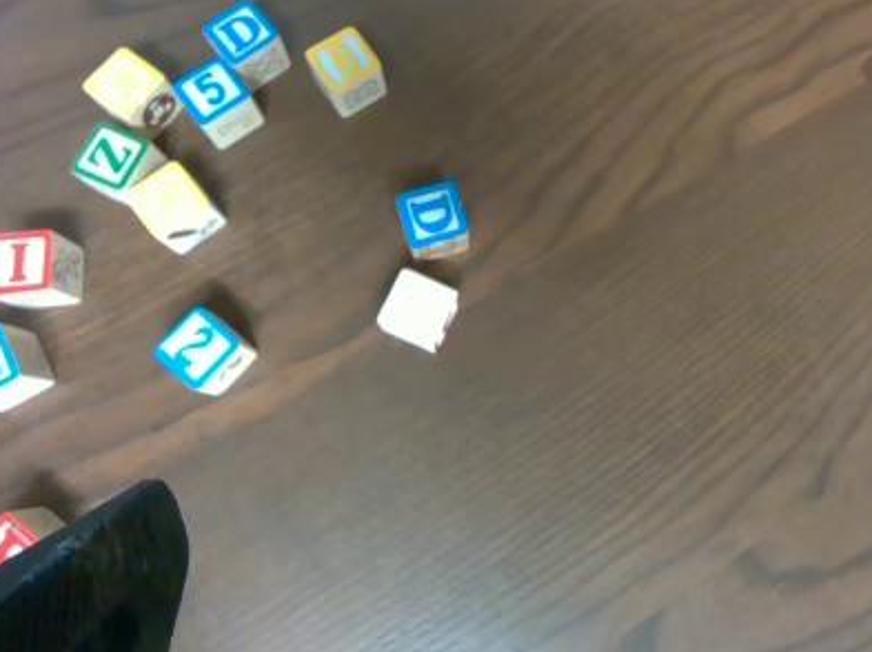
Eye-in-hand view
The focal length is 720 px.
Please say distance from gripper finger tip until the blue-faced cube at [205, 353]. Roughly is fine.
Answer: The fingertips are 29 centimetres from the blue-faced cube at [205, 353].
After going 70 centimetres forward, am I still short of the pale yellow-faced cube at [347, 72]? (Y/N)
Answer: N
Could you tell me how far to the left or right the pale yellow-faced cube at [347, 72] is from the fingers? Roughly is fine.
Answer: Maybe 10 centimetres left.
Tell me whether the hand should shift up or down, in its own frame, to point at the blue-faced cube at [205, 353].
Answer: In gripper coordinates, the vertical direction toward the blue-faced cube at [205, 353] is down.
